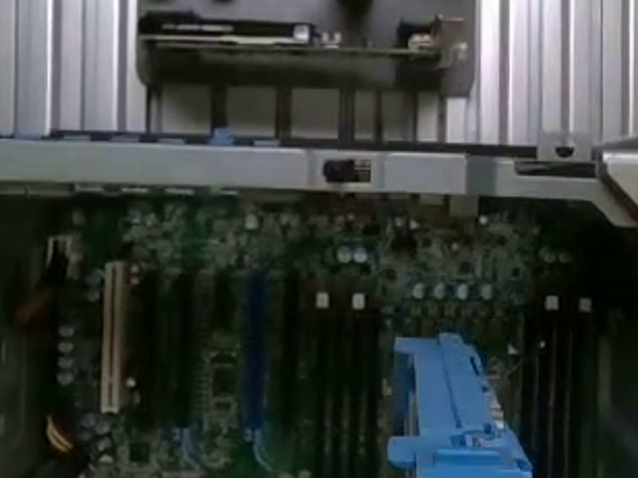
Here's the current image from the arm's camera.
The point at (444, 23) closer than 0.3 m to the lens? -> nope
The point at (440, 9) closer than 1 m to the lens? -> yep
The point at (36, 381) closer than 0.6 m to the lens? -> yep
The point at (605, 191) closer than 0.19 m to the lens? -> nope
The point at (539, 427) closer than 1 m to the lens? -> yep
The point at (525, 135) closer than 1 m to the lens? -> yep
